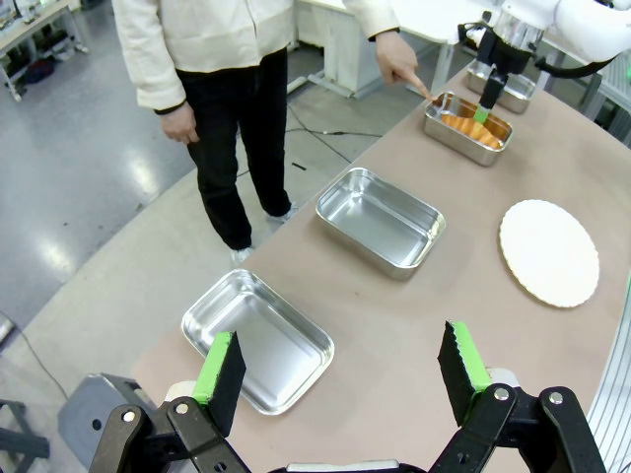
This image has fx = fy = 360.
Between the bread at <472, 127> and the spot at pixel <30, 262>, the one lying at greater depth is the spot at pixel <30, 262>.
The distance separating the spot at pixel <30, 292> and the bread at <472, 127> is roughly 213.4 cm.
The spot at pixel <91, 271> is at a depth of 158.3 cm.
